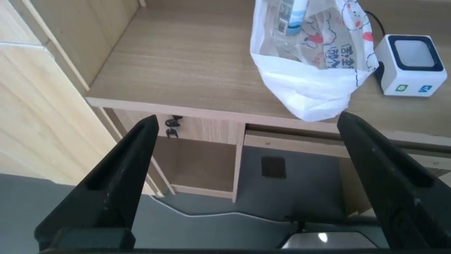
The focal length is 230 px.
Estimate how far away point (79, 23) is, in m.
0.413
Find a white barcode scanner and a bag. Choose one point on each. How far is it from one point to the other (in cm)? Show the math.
White barcode scanner: at (411, 74), depth ≈ 42.2 cm
Bag: at (313, 84), depth ≈ 38.6 cm
Gap across the image ≈ 19.4 cm
Depth gap = 42.2 − 38.6 = 3.6 cm
Straight-line distance = √(gap across the image² + depth gap²) = √(19.4² + 3.6²) = 19.7 cm
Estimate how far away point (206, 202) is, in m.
1.048
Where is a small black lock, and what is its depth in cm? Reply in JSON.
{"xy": [171, 132], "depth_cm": 50.5}
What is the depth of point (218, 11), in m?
0.612
